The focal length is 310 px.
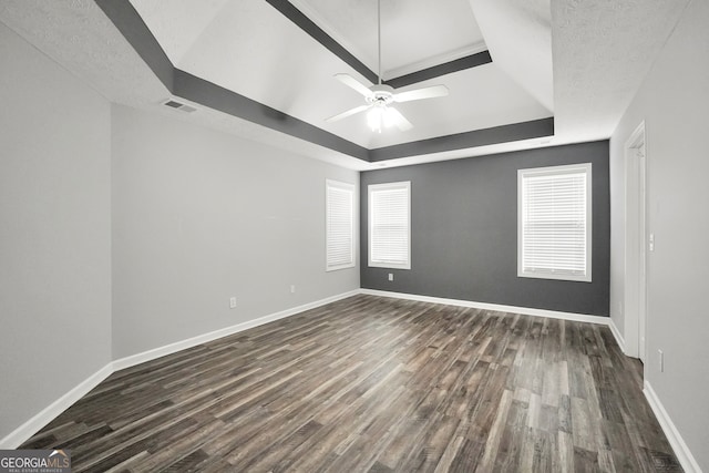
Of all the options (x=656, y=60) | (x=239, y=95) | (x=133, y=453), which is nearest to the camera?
(x=133, y=453)

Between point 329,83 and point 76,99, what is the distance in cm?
261

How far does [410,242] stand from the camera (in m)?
6.05

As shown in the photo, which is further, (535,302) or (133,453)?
(535,302)

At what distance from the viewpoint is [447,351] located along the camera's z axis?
3473mm

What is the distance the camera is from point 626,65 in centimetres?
235

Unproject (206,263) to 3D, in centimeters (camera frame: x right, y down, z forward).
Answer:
(-182, 33, 378)

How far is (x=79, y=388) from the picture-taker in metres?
2.50

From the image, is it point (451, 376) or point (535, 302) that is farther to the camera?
point (535, 302)

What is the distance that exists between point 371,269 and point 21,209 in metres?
5.27

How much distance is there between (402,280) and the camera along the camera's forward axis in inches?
242

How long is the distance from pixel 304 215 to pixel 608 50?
4.15 meters

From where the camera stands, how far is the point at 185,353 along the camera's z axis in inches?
135

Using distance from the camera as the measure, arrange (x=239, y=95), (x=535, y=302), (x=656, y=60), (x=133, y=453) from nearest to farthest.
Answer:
(x=133, y=453) → (x=656, y=60) → (x=239, y=95) → (x=535, y=302)

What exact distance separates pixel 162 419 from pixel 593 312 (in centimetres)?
532

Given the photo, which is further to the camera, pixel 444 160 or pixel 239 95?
pixel 444 160

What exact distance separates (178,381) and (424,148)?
4.67 meters

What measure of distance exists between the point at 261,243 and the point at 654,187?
4228 millimetres

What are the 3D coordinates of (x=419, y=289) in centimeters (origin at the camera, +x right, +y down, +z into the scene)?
(125, 103, 595)

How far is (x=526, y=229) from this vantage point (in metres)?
4.91

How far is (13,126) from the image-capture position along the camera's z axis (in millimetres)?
1970

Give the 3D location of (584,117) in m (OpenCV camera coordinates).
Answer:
(2.60, -1.34, 3.49)

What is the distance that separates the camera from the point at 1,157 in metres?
1.90
